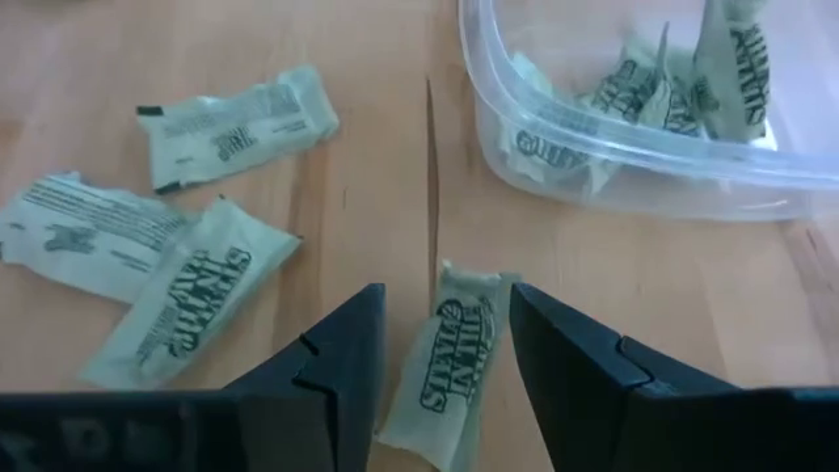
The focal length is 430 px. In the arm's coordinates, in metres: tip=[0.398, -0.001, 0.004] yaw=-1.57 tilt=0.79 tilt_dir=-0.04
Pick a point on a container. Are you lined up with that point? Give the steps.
Container: at (724, 175)
Going straight down, the gripper lands at: (457, 311)
Gap right in the image: about 0.059 m
Gap up in the image: about 0.024 m
Image right, in the arm's axes = (cos(yaw), sin(yaw)) = (cos(-1.57), sin(-1.57)) = (0.001, -1.000)
Image up, in the arm's axes = (-sin(yaw), cos(yaw)) = (1.000, 0.001)
Move = gap right * image right + gap up * image up = 0.059 * (0.001, -1.000) + 0.024 * (1.000, 0.001) = (0.024, -0.059) m
Target = tip + move = (0.398, -0.001) + (0.024, -0.059) = (0.422, -0.060) m
Length of the move = sqrt(0.024^2 + (-0.059)^2) = 0.064 m
Lined up (within 0.02 m)? 0.064 >= 0.02, so no
